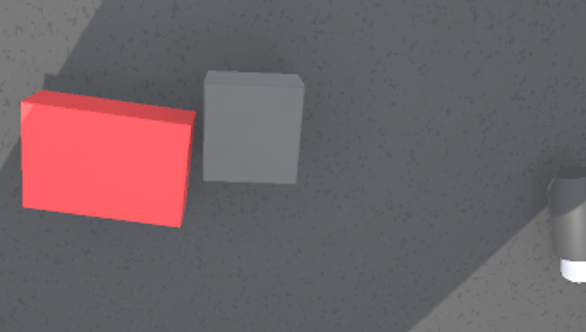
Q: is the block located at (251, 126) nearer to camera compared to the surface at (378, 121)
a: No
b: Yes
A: b
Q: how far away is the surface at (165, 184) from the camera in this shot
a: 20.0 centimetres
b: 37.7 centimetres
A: a
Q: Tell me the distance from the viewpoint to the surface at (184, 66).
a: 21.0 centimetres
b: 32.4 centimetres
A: a
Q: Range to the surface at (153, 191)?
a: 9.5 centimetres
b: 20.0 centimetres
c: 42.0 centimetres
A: b
